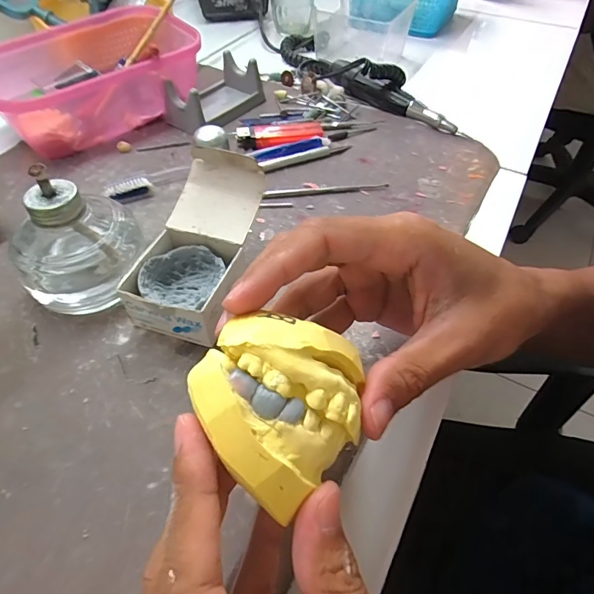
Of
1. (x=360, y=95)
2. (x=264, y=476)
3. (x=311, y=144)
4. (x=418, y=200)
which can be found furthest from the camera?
(x=360, y=95)

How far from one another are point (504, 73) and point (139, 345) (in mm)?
754

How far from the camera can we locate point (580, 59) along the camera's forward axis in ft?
3.38

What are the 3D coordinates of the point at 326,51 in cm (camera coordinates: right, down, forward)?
(3.7, -30.8, 50.9)

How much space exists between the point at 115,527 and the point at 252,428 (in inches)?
4.43

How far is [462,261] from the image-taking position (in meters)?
0.17

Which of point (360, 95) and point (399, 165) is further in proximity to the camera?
point (360, 95)

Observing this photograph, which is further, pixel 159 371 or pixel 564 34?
pixel 564 34

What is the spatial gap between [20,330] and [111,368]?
6.8 centimetres

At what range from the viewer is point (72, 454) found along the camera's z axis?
212 mm

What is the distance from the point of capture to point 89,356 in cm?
24.5

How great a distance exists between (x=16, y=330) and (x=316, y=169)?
250mm

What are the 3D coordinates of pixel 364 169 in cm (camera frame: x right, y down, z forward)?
(5.9, -11.1, 35.8)

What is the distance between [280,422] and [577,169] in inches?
66.25

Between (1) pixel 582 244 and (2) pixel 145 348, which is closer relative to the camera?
(2) pixel 145 348

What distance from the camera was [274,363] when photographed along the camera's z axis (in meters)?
0.14

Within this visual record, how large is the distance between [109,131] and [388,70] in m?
0.28

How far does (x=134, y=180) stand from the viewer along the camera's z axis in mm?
331

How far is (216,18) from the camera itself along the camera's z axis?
0.59 meters

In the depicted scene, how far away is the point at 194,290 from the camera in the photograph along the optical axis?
0.26 metres

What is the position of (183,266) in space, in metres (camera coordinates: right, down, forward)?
(-0.073, -0.020, 0.269)

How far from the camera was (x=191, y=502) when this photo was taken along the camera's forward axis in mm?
118

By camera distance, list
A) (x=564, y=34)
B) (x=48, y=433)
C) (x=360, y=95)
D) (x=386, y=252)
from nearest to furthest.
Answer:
(x=386, y=252), (x=48, y=433), (x=360, y=95), (x=564, y=34)
